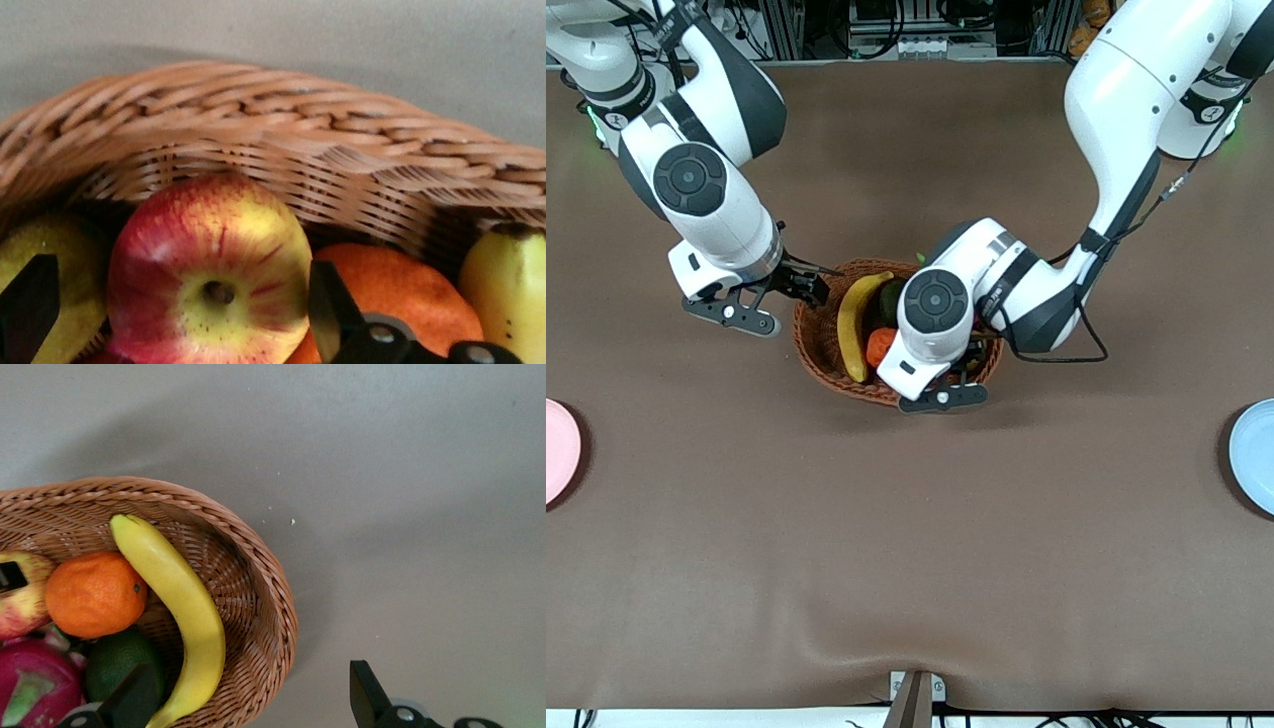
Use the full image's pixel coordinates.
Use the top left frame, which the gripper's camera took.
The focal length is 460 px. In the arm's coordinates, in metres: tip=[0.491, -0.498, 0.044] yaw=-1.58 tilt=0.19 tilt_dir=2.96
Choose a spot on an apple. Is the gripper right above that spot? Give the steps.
Apple: pixel (208, 283)
Spot straight below the gripper: (182, 288)
Gap right in the picture ≈ 0.011 m
Gap up in the picture ≈ 0.012 m
Picture right, in the arm's axes = (cos(yaw), sin(yaw)) = (cos(-1.58), sin(-1.58)) = (-0.009, -1.000)
Picture up, in the arm's axes = (-sin(yaw), cos(yaw)) = (1.000, -0.009)
Move = gap right × picture right + gap up × picture up = 0.011 × (-0.009, -1.000) + 0.012 × (1.000, -0.009) = (0.012, -0.011) m
Goal = tip + move = (0.491, -0.498) + (0.012, -0.011) = (0.503, -0.509) m
Length of the move = √(0.012² + (-0.011)²) = 0.016 m
Lined up (within 0.02 m)? 0.016 < 0.02, so yes
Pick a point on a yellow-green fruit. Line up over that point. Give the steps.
Yellow-green fruit: pixel (79, 285)
Spot straight below the gripper: (182, 288)
Gap right in the picture ≈ -0.034 m
Gap up in the picture ≈ 0.006 m
Picture right, in the arm's axes = (cos(yaw), sin(yaw)) = (cos(-1.58), sin(-1.58)) = (-0.009, -1.000)
Picture up, in the arm's axes = (-sin(yaw), cos(yaw)) = (1.000, -0.009)
Move = gap right × picture right + gap up × picture up = -0.034 × (-0.009, -1.000) + 0.006 × (1.000, -0.009) = (0.006, 0.034) m
Goal = tip + move = (0.491, -0.498) + (0.006, 0.034) = (0.497, -0.464) m
Length of the move = √(0.006² + 0.034²) = 0.035 m
Already lined up (within 0.02 m)? 0.035 ≥ 0.02, so no
